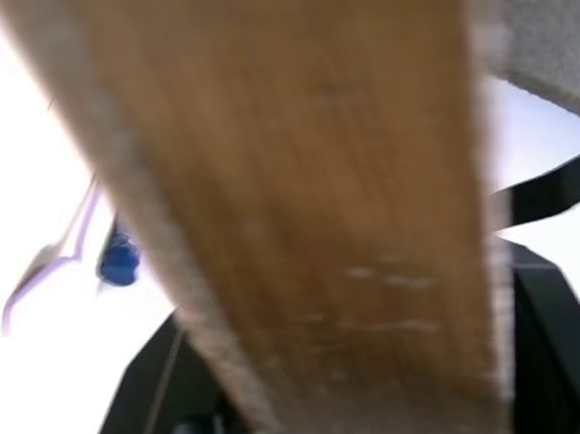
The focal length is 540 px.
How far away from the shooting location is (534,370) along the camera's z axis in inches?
2.42

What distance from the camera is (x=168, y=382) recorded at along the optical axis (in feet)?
0.21

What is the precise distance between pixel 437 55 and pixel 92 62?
0.03 metres

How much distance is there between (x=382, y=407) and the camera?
0.197 feet

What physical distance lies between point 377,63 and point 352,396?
36 millimetres

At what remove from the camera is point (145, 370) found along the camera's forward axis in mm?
67

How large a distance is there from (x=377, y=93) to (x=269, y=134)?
1.1 centimetres

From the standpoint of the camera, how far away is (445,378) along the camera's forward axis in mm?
57

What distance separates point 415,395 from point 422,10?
40 mm

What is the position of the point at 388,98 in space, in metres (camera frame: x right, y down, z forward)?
(0.009, -0.011, 0.049)

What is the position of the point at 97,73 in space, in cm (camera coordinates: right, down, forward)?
(-1.8, -1.3, 5.1)

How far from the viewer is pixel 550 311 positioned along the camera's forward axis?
6.4cm

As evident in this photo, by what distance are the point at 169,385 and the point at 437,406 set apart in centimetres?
3.1

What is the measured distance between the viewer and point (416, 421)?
61 millimetres

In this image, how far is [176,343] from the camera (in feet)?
0.23

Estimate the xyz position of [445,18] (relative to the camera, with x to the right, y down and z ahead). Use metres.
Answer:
(0.013, -0.017, 0.045)

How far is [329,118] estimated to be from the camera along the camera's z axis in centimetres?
5.1
